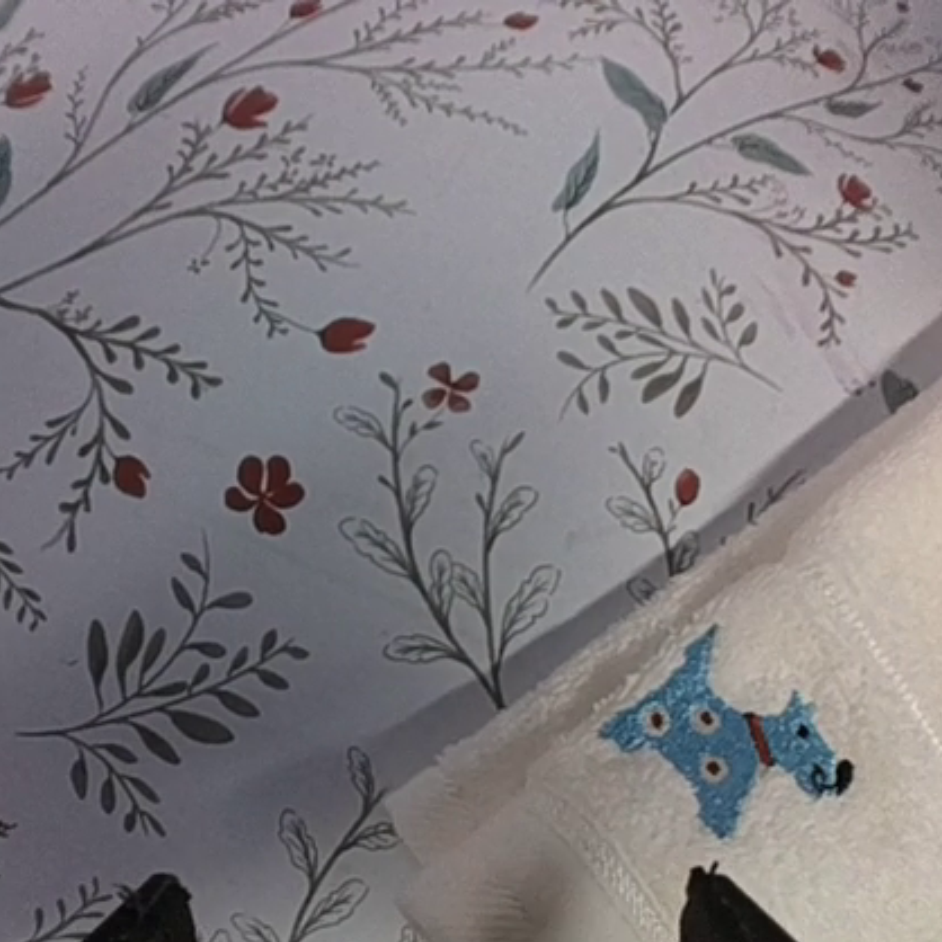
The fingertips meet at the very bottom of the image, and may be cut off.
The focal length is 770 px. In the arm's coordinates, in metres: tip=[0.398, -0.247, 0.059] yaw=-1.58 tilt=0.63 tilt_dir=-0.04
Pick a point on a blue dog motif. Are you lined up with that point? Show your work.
Blue dog motif: pixel (711, 742)
Where the gripper would land if lowered vertically: (436, 868)
Gap right in the image ≈ 0.050 m
Gap up in the image ≈ 0.019 m
Image right, in the arm's axes = (cos(yaw), sin(yaw)) = (cos(-1.58), sin(-1.58)) = (-0.009, -1.000)
Image up, in the arm's axes = (-sin(yaw), cos(yaw)) = (1.000, -0.009)
Move = gap right · image right + gap up · image up = 0.050 · (-0.009, -1.000) + 0.019 · (1.000, -0.009) = (0.019, -0.050) m
Target = tip + move = (0.398, -0.247) + (0.019, -0.050) = (0.417, -0.297) m
Length of the move = √(0.019² + (-0.050)²) = 0.053 m
Lined up (within 0.02 m)? 0.053 ≥ 0.02, so no
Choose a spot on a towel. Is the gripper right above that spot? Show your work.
Towel: pixel (898, 722)
Where the gripper would land if lowered vertically: (436, 868)
Gap right in the image ≈ 0.095 m
Gap up in the image ≈ 0.020 m
Image right, in the arm's axes = (cos(yaw), sin(yaw)) = (cos(-1.58), sin(-1.58)) = (-0.009, -1.000)
Image up, in the arm's axes = (-sin(yaw), cos(yaw)) = (1.000, -0.009)
Move = gap right · image right + gap up · image up = 0.095 · (-0.009, -1.000) + 0.020 · (1.000, -0.009) = (0.019, -0.095) m
Target = tip + move = (0.398, -0.247) + (0.019, -0.095) = (0.417, -0.342) m
Length of the move = √(0.019² + (-0.095)²) = 0.097 m
Lined up (within 0.02 m)? 0.097 ≥ 0.02, so no
